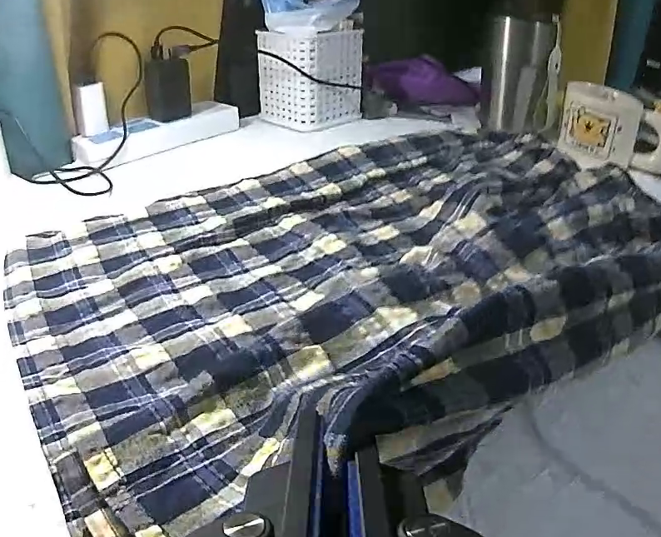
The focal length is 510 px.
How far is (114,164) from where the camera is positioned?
1.591 feet

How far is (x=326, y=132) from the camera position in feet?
1.86

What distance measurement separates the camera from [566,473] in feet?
0.66

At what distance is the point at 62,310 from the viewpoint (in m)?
0.28

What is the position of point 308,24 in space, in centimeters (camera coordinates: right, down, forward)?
(-2.4, -26.4, 50.8)

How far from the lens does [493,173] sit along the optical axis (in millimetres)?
419

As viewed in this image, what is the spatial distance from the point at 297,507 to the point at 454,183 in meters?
0.36

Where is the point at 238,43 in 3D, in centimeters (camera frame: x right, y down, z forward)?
(-11.0, -27.0, 56.6)

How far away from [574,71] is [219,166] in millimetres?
676

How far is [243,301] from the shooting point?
293mm

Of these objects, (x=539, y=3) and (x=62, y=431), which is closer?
(x=62, y=431)

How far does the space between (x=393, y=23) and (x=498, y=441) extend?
0.68 meters

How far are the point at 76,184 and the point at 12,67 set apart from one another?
5.29 inches

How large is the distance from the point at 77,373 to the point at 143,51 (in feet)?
1.34

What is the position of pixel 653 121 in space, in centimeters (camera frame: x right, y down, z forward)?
(36.7, -17.3, 48.4)

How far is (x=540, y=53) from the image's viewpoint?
498 millimetres

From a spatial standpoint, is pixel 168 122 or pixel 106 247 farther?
pixel 168 122

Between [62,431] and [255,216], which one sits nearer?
[62,431]

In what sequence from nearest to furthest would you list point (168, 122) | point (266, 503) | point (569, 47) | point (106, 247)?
point (266, 503), point (106, 247), point (168, 122), point (569, 47)

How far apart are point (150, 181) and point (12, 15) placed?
211mm

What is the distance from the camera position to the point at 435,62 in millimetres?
612

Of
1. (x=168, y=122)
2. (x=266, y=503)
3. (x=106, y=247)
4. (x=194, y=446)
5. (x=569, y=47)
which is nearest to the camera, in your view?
(x=266, y=503)

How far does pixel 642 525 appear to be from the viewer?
0.570 ft
